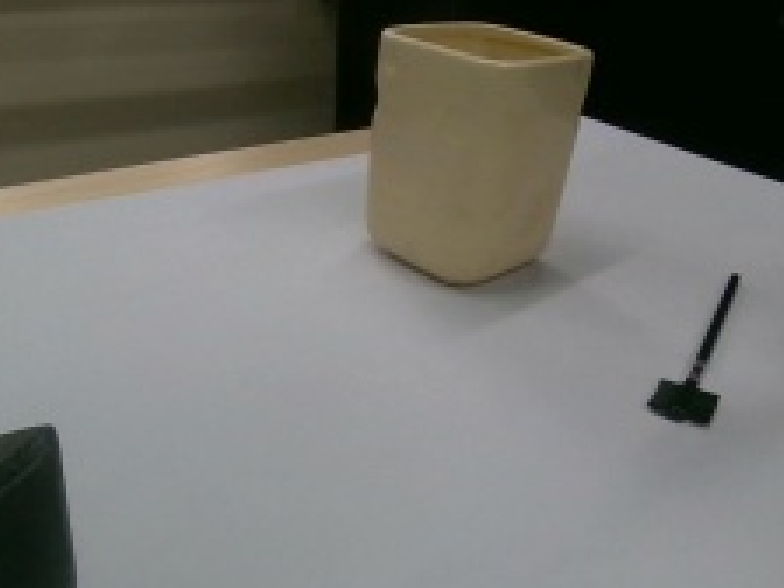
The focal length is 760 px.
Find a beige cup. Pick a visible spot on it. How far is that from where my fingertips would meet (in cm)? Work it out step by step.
Where the fingertips would meet: at (419, 453), depth ≈ 11.4 cm
Beige cup: at (484, 82), depth ≈ 32.6 cm
Forward = object depth − fingertip depth = 32.6 − 11.4 = 21.2 cm
Right of the fingertips ≈ 4.6 cm
Down from the fingertips ≈ -14.6 cm
Distance = √(forward² + right² + down²) = √(21.2² + 4.6² + (-14.6)²) = 26.1 cm
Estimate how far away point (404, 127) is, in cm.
36.0
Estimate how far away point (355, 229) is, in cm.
43.8
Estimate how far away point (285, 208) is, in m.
0.456
